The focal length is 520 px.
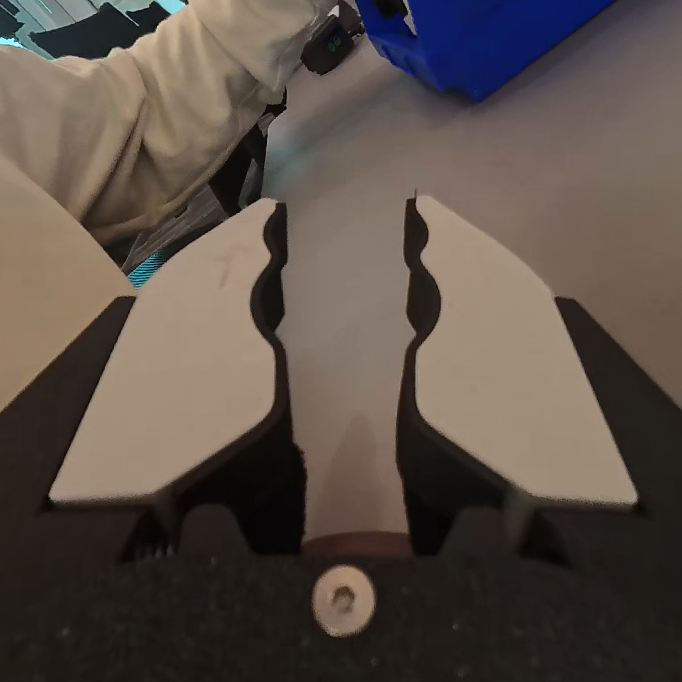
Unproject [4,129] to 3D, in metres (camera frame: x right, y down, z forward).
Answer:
(-0.262, -0.169, 0.380)

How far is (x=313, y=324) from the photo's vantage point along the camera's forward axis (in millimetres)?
304

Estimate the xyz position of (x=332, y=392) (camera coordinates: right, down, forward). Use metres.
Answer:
(-0.004, 0.020, 0.256)

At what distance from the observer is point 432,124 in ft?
1.214

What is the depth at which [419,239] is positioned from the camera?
0.111 metres

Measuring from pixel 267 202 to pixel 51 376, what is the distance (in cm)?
5.9

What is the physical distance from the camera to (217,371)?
0.080 meters

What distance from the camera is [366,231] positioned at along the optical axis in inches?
13.09

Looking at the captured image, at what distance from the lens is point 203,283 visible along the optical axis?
96 mm

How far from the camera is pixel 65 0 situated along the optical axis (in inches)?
165.94

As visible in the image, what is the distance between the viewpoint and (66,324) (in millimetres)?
334

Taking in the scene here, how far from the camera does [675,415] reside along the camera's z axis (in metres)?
0.074

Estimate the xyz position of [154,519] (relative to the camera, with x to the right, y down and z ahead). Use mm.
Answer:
(-22, 20, 68)
